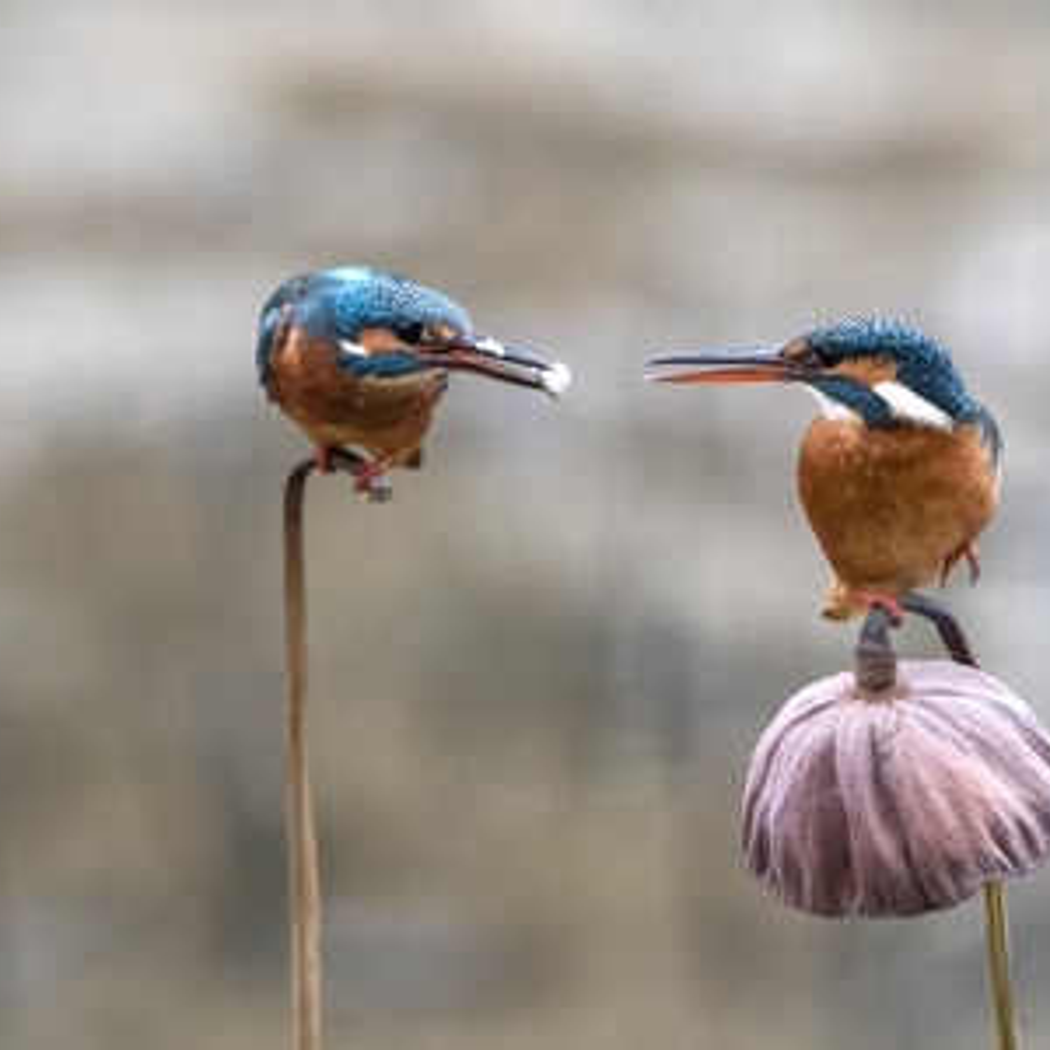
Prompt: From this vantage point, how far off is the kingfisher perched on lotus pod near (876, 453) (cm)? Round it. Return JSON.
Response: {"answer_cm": 79}

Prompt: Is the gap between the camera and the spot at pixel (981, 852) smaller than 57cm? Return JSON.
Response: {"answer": false}

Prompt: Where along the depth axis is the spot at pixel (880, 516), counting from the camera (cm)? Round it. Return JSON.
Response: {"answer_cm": 80}

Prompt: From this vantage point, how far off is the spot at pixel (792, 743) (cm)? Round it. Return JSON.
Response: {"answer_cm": 84}

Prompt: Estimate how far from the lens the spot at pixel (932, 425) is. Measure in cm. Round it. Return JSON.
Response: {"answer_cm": 80}

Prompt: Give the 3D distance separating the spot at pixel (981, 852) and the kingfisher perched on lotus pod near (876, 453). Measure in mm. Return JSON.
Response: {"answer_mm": 99}

